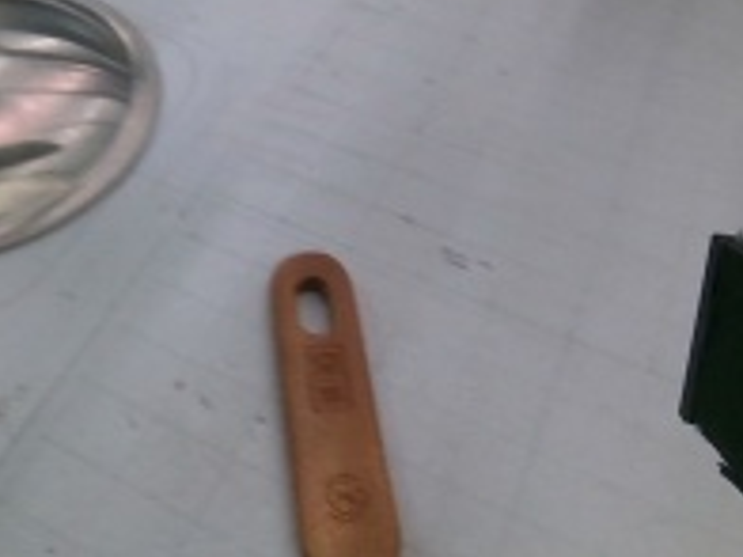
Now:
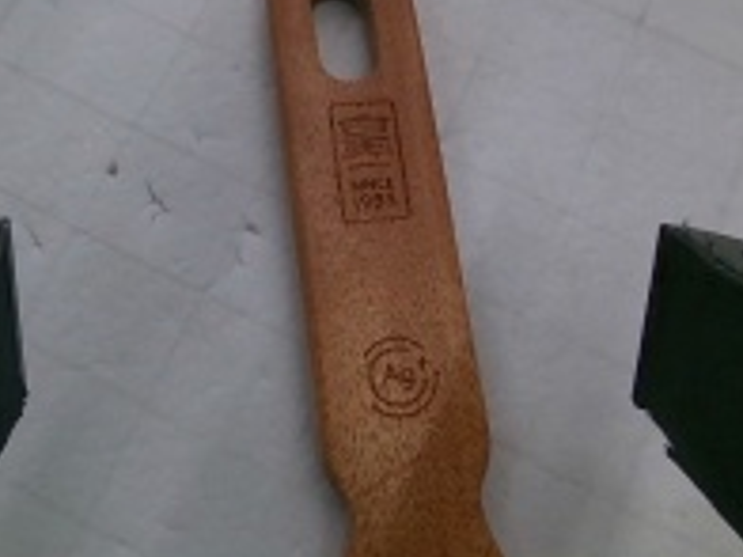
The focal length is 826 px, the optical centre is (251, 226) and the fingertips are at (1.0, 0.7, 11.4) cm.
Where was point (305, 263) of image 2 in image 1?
[290, 434]
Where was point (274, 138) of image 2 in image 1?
[275, 368]
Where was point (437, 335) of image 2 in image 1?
[368, 474]
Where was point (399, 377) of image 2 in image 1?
[346, 497]
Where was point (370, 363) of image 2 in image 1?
[328, 489]
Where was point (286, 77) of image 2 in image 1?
[280, 332]
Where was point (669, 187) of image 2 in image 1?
[511, 398]
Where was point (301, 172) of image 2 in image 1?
[288, 384]
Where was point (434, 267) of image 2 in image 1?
[366, 435]
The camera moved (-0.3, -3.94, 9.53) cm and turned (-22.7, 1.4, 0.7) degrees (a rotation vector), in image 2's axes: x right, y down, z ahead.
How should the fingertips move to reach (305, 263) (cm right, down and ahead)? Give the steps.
In image 1: (290, 434)
Lens distortion: small
With the camera's turn undone = (290, 434) rotated by (22.7, -1.4, -0.7) degrees = (269, 101)
Parallax in y = 101 - 263 = -162 px
Pixels from centre = 101 - 226 = -125 px
Depth = (focal length * move down - pixels from centre * move ahead) / parallax = (826 * (-3.94) - (-125) * 9.53) / (-162) = (-3254.44 - (-1191.25)) / (-162) = -2063.19 / (-162) = 12.7 cm
Right of the camera = (x - centre x) * depth / focal length = (305 - 251) * 12.7 / 826 = 0.8 cm
Down from the camera = (y - centre y) * depth / focal length = (263 - 226) * 12.7 / 826 = 0.6 cm
From the fingertips = (right, down, depth) - fingertips = (0.8, 0.6, 12.7) - (1.0, 0.7, 11.4) = (-0.2, -0.1, 1.3) cm
Between the fingers? maybe
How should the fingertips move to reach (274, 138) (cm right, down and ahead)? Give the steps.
In image 1: (275, 368)
Lens distortion: small
With the camera's turn undone = (275, 368) rotated by (22.7, -1.4, -0.7) degrees = (254, 36)
Parallax in y = 36 - 138 = -102 px
Pixels from centre = 36 - 226 = -190 px
Depth = (focal length * move down - pixels from centre * move ahead) / parallax = (826 * (-3.94) - (-190) * 9.53) / (-102) = (-3254.44 - (-1810.7)) / (-102) = -1443.74 / (-102) = 14.2 cm
Right of the camera = (x - centre x) * depth / focal length = (274 - 251) * 14.2 / 826 = 0.4 cm
Down from the camera = (y - centre y) * depth / focal length = (138 - 226) * 14.2 / 826 = -1.5 cm
From the fingertips = (right, down, depth) - fingertips = (0.4, -1.5, 14.2) - (1.0, 0.7, 11.4) = (-0.6, -2.2, 2.8) cm
Between the fingers? no
